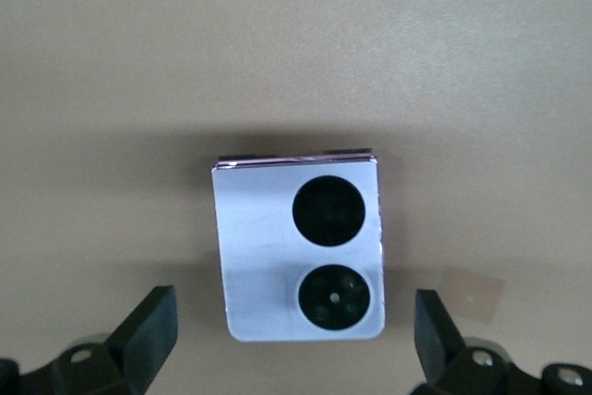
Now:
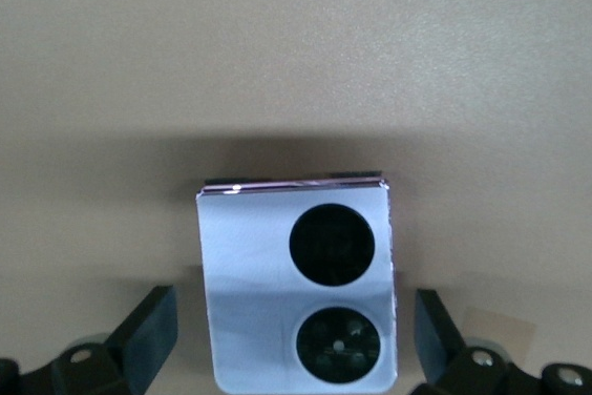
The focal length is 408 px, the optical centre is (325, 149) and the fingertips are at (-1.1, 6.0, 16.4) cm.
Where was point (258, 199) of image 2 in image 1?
[265, 172]
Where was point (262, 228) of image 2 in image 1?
[269, 197]
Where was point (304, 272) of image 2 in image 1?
[305, 235]
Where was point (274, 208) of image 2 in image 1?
[279, 180]
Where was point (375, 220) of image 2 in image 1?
[365, 189]
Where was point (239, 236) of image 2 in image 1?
[249, 204]
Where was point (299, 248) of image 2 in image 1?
[301, 214]
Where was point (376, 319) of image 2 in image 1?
[366, 275]
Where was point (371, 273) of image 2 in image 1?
[362, 235]
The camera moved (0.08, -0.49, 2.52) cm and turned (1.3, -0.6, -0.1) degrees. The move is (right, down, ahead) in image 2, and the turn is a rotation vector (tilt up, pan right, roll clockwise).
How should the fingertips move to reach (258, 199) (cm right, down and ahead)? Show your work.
In image 1: (265, 172)
Lens distortion: small
Corrected for the turn = (265, 172) rotated by (-1.3, 0.6, 0.1) degrees = (269, 181)
Disparity in y = 181 − 199 = -18 px
Pixels from centre = 181 − 149 = 32 px
Depth = (focal length × move down − pixels from centre × move ahead) ÷ disparity = (408 × (-0.49) − 32 × 2.52) ÷ (-18) = (-199.92 − 80.64) ÷ (-18) = -280.56 ÷ (-18) = 15.6 cm
Right of the camera = (x − centre x) × depth ÷ focal length = (258 − 325) × 15.6 ÷ 408 = -2.6 cm
Down from the camera = (y − centre y) × depth ÷ focal length = (199 − 149) × 15.6 ÷ 408 = 1.9 cm
Offset = (right, down, depth) − fingertips = (-2.6, 1.9, 15.6) − (-1.1, 6.0, 16.4) = (-1.5, -4.1, -0.8) cm
Would closing now pinch that exact spot? no
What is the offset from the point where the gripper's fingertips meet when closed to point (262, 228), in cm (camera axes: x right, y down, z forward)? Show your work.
In image 1: (269, 197)
Lens distortion: small
Corrected for the turn = (269, 197) rotated by (-1.3, 0.6, 0.1) degrees = (273, 206)
Disparity in y = 206 − 228 = -22 px
Pixels from centre = 206 − 149 = 57 px
Depth = (focal length × move down − pixels from centre × move ahead) ÷ disparity = (408 × (-0.49) − 57 × 2.52) ÷ (-22) = (-199.92 − 143.64) ÷ (-22) = -343.56 ÷ (-22) = 15.6 cm
Right of the camera = (x − centre x) × depth ÷ focal length = (262 − 325) × 15.6 ÷ 408 = -2.4 cm
Down from the camera = (y − centre y) × depth ÷ focal length = (228 − 149) × 15.6 ÷ 408 = 3.0 cm
Offset = (right, down, depth) − fingertips = (-2.4, 3.0, 15.6) − (-1.1, 6.0, 16.4) = (-1.3, -3.0, -0.8) cm
Would closing now pinch that exact spot? no
